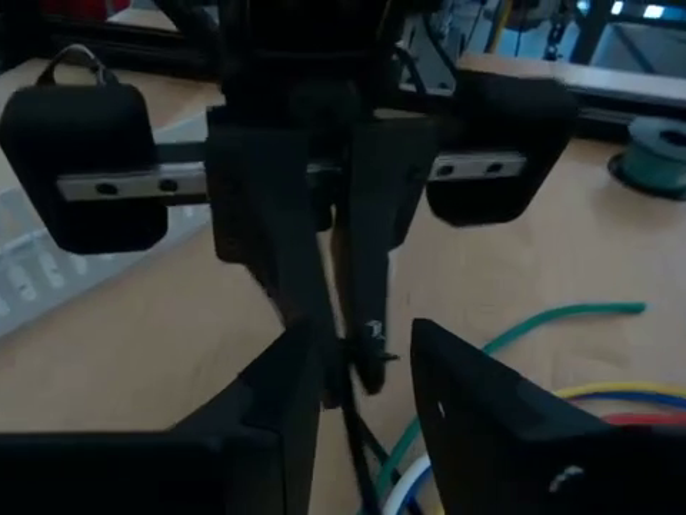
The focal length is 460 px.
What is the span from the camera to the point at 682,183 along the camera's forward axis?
365mm

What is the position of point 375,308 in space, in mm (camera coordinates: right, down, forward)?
(9, 15, 138)

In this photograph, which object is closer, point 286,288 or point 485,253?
point 286,288

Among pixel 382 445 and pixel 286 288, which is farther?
pixel 382 445

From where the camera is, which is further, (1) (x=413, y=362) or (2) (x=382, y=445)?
(2) (x=382, y=445)

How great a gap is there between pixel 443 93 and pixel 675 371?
11.08 inches

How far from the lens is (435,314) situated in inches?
10.36

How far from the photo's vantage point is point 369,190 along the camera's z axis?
14.5cm

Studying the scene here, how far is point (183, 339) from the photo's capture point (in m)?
0.24

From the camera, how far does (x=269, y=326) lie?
248 millimetres

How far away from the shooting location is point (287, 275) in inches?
5.05

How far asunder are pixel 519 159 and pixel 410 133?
5.0cm

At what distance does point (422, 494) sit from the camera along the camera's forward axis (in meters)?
0.19

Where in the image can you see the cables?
(585, 389)

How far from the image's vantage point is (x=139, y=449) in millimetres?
35

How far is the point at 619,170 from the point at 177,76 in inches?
16.13

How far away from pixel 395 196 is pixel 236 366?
0.422ft

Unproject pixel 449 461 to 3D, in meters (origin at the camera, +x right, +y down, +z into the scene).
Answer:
(0.018, 0.035, 0.081)
